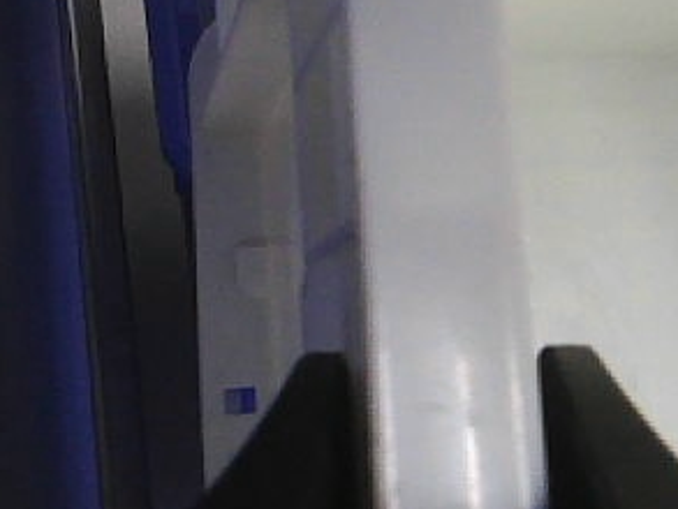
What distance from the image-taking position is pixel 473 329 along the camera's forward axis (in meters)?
0.099

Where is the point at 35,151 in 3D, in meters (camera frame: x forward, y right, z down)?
(0.369, -0.095, -0.033)

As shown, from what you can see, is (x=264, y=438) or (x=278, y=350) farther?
(x=278, y=350)

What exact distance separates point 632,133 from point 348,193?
24.4cm

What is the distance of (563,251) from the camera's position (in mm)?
325

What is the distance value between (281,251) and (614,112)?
0.442ft

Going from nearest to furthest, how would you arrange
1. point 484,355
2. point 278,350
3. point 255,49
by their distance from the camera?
point 484,355, point 255,49, point 278,350

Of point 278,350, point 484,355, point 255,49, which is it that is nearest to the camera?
point 484,355

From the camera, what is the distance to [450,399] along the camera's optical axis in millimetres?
92

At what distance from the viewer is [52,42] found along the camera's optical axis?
0.386 metres

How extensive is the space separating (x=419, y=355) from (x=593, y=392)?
21mm

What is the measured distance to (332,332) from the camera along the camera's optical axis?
0.393ft

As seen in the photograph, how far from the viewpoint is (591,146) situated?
0.332 metres

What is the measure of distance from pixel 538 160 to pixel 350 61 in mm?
232

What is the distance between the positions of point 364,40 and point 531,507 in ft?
0.150

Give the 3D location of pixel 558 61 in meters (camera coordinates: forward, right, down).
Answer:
(0.331, 0.065, -0.057)

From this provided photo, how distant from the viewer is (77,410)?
0.347 m

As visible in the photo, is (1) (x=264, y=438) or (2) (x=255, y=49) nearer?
(1) (x=264, y=438)

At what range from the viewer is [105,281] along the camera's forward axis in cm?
36.5

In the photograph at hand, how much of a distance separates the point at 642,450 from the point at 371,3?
48mm

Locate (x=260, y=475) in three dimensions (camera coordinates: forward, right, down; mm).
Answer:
(95, -6, 18)

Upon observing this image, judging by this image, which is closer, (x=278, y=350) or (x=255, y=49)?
(x=255, y=49)

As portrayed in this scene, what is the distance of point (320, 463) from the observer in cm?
9.2
